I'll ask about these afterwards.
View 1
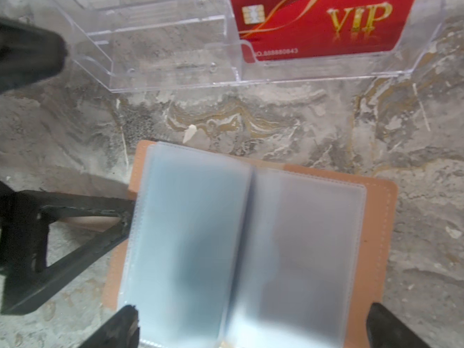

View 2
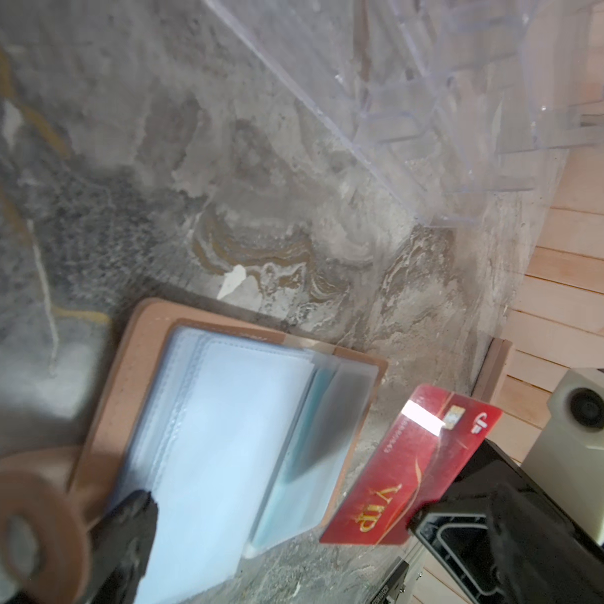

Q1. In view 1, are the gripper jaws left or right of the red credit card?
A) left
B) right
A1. A)

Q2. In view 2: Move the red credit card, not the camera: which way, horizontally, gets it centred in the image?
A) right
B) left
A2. B)

